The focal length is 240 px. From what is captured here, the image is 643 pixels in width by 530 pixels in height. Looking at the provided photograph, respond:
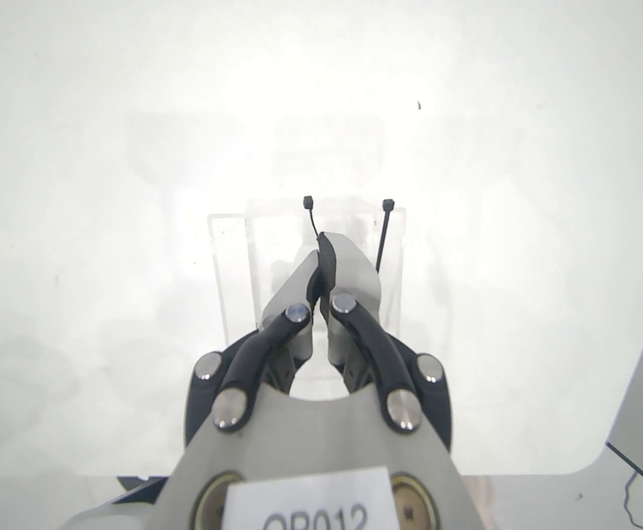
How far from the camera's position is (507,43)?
122 millimetres

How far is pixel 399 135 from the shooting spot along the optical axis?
13.3 centimetres

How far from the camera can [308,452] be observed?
63 mm

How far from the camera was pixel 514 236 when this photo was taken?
0.146 metres

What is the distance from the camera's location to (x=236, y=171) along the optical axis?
13.8cm

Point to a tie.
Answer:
[309,213]

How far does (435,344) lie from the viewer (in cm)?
16.4

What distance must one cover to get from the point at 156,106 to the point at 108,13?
0.050 meters

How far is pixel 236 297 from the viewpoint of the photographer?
0.513 ft

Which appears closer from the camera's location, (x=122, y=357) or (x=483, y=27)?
(x=483, y=27)

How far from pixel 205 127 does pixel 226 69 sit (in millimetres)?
34

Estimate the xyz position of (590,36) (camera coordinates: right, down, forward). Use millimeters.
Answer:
(142, -118, 120)

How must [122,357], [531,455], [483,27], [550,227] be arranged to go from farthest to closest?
1. [531,455]
2. [122,357]
3. [550,227]
4. [483,27]

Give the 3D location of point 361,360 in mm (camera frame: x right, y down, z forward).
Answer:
(12, 36, 76)

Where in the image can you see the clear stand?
[229,271]

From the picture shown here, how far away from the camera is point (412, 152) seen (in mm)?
135

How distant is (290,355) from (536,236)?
0.552 ft

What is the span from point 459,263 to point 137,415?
0.890ft
